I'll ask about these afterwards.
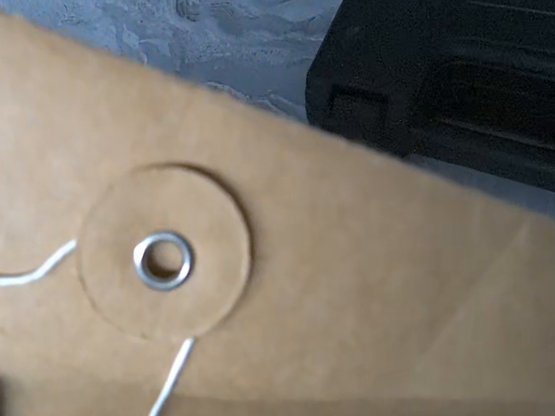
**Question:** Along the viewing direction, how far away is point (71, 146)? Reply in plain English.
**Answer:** The range from the camera to point (71, 146) is 6.2 centimetres.

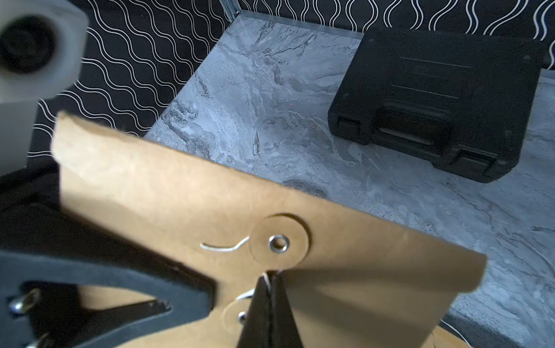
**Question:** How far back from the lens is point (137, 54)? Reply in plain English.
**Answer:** From the look of it, point (137, 54) is 52.1 centimetres from the camera.

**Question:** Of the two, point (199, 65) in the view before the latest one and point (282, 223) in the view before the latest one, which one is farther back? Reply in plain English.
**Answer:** Between point (199, 65) in the view before the latest one and point (282, 223) in the view before the latest one, the object deeper in the scene is point (199, 65) in the view before the latest one.

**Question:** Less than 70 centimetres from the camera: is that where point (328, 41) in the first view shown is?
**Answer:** yes

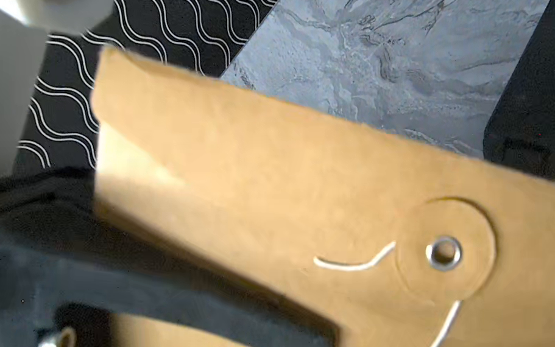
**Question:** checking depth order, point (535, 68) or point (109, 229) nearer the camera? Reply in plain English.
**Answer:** Between point (535, 68) and point (109, 229), the one closer to the camera is point (109, 229).

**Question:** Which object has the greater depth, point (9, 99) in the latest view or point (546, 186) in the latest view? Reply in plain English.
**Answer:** Of point (9, 99) in the latest view and point (546, 186) in the latest view, the more distant from the viewpoint is point (9, 99) in the latest view.

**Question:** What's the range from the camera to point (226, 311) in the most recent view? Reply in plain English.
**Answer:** The camera sees point (226, 311) in the most recent view at a depth of 9.8 centimetres.

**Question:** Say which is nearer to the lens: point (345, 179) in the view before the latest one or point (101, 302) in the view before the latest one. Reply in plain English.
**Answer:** Point (345, 179) in the view before the latest one and point (101, 302) in the view before the latest one differ in depth, and the closer of them is point (101, 302) in the view before the latest one.

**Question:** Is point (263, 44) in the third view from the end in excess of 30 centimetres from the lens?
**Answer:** yes

